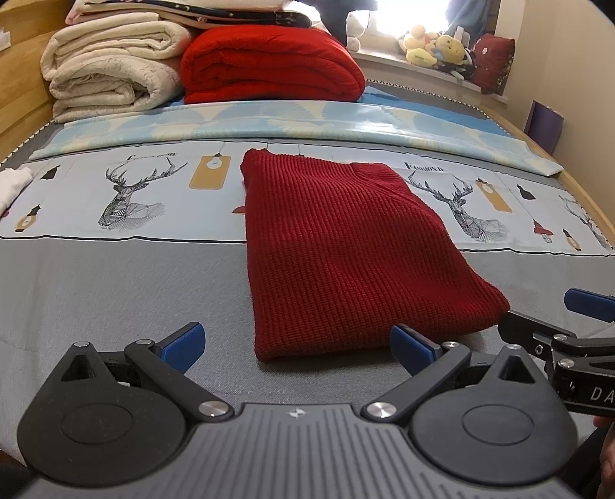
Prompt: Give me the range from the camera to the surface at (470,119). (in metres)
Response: 0.955 metres.

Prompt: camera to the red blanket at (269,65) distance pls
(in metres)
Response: 0.677 metres.

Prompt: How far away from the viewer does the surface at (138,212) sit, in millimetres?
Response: 396 millimetres.

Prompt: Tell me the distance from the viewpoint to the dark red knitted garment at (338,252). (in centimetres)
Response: 26.6 centimetres.

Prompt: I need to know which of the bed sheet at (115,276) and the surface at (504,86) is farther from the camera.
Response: The surface at (504,86).

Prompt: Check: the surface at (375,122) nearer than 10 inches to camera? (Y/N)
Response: N.

